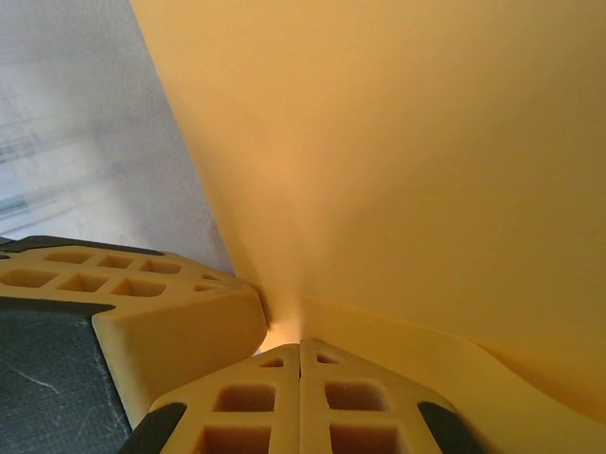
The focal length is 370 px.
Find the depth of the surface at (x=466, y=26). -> 4.0 centimetres.
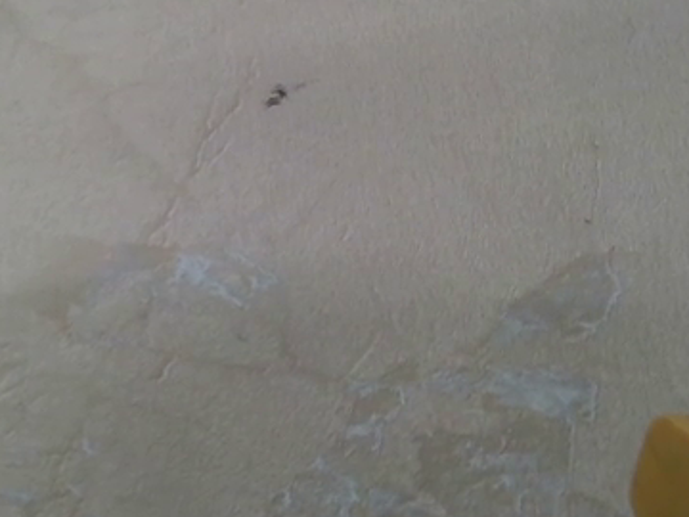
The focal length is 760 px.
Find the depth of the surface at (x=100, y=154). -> 18.9 centimetres.
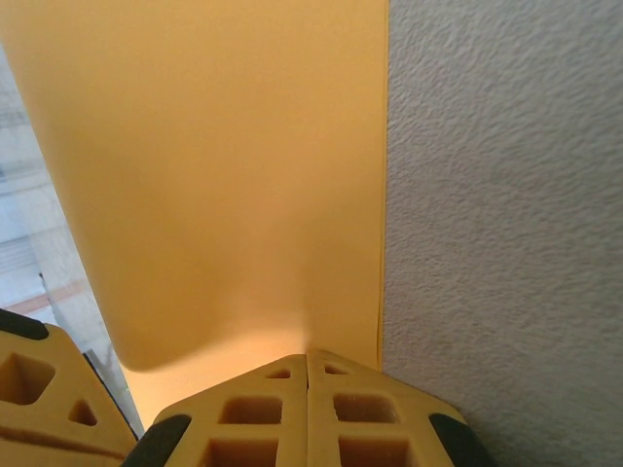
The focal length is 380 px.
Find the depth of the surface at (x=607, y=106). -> 3.8 centimetres.
